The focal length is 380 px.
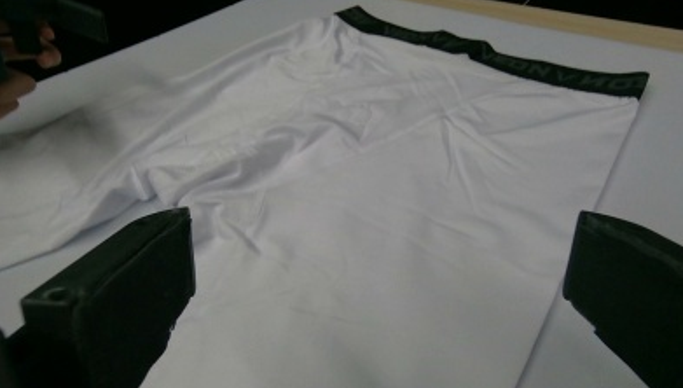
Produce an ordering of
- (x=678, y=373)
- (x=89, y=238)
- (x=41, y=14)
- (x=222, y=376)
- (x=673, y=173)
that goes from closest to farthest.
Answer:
(x=678, y=373) < (x=222, y=376) < (x=673, y=173) < (x=89, y=238) < (x=41, y=14)

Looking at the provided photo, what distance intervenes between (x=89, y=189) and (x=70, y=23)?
0.475 feet

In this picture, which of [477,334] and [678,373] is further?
[477,334]

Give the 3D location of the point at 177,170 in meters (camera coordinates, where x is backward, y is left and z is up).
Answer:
(-0.274, 0.119, 0.017)

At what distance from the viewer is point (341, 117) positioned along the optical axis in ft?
1.023

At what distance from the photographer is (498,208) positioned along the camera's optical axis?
0.223 metres

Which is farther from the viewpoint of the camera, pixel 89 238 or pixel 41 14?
pixel 41 14

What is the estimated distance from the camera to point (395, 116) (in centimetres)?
30.3

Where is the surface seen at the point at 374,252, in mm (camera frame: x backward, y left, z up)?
(-215, -19, -33)

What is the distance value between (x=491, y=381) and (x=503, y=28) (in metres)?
0.360

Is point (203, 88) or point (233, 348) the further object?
point (203, 88)

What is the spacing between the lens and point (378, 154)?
0.897ft

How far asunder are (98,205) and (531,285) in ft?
0.922

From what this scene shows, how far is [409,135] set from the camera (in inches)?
11.17

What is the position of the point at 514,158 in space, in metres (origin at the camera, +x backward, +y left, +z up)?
(-0.251, -0.114, 0.024)

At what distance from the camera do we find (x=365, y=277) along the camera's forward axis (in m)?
0.204

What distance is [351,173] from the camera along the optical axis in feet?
0.865

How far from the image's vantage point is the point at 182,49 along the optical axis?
0.486 metres

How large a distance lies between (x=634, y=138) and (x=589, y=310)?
0.224 m

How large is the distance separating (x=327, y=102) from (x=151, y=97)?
194 mm

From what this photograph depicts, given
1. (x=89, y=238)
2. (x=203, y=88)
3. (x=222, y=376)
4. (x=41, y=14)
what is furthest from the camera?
(x=203, y=88)

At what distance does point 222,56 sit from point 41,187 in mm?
236

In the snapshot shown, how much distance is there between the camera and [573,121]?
0.876ft
